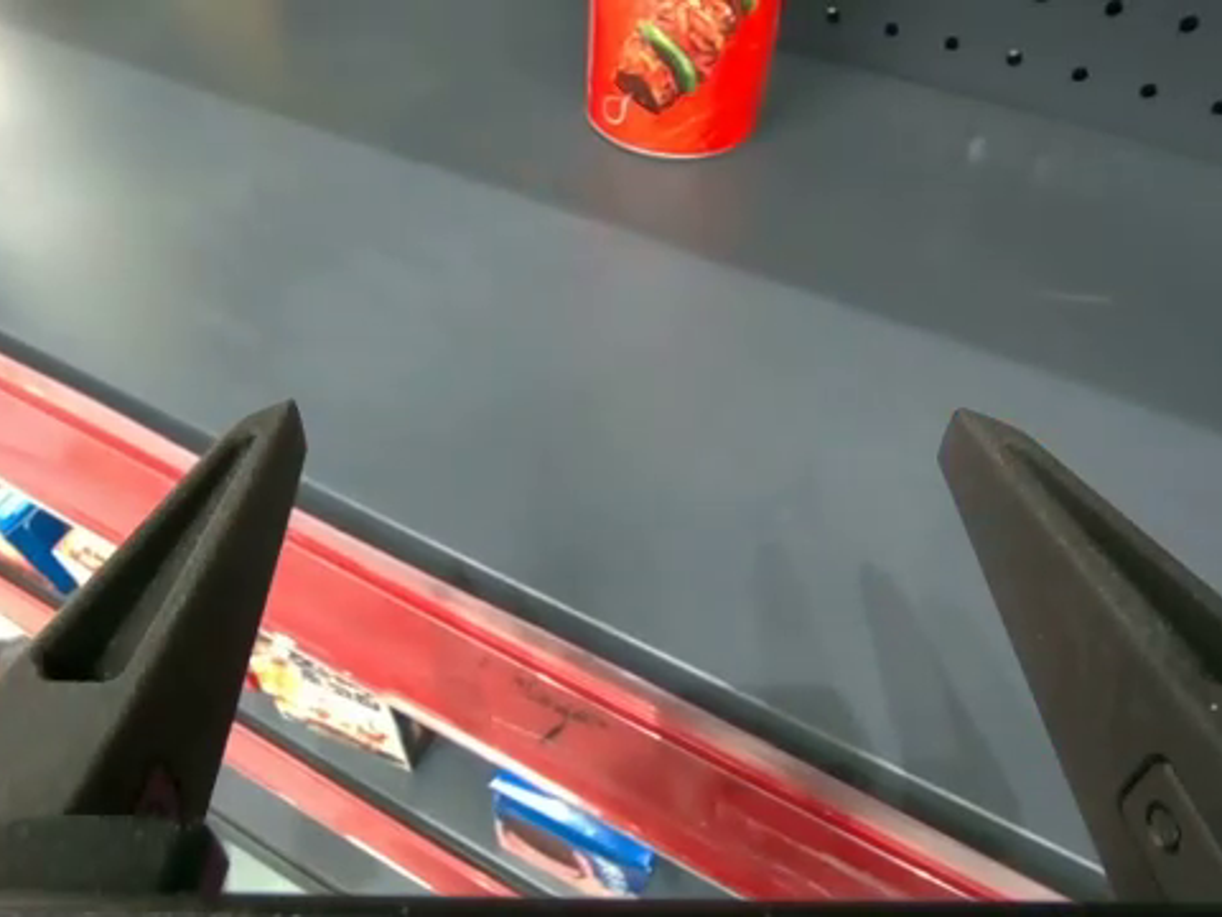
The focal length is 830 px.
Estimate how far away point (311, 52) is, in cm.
36.7
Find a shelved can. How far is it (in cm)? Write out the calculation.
Pixel: (678, 49)
Edges: (589, 78), (765, 78)
Span in the image = 765 - 589 = 176 px
Real span: about 6.5 cm
Distance from the camera = focal length * real span / span in the image = 830 * 6.5 / 176 = 30.7 cm
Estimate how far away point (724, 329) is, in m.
0.26
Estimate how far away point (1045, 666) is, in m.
0.10
